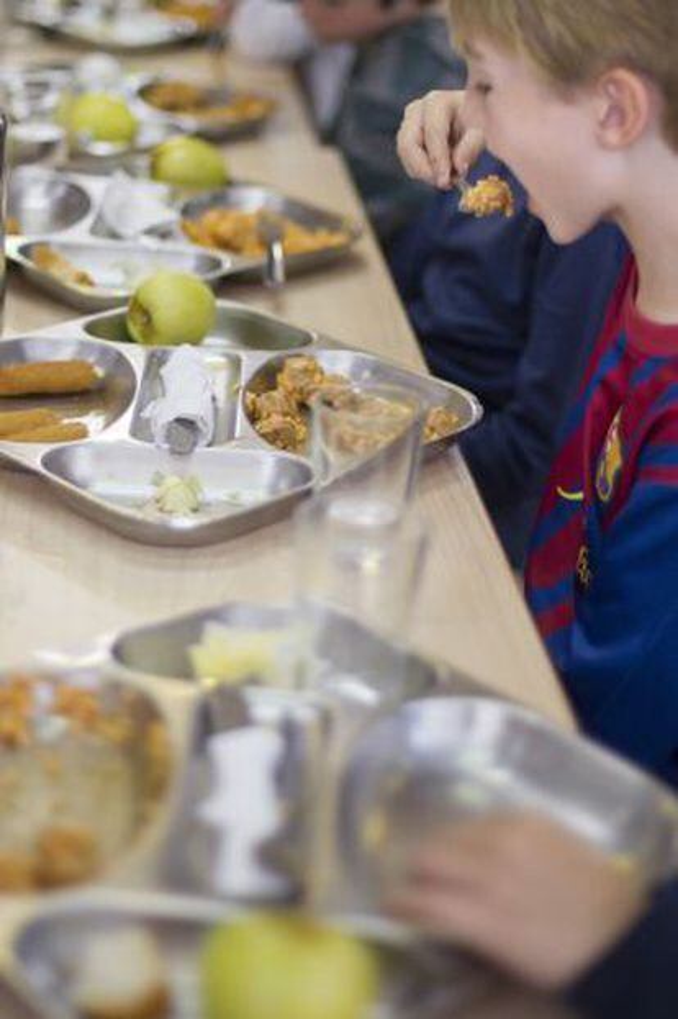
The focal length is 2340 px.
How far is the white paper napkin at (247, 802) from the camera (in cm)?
116.7
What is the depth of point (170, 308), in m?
1.80
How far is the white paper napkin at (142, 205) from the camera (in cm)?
213.3
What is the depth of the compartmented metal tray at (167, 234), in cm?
214.4
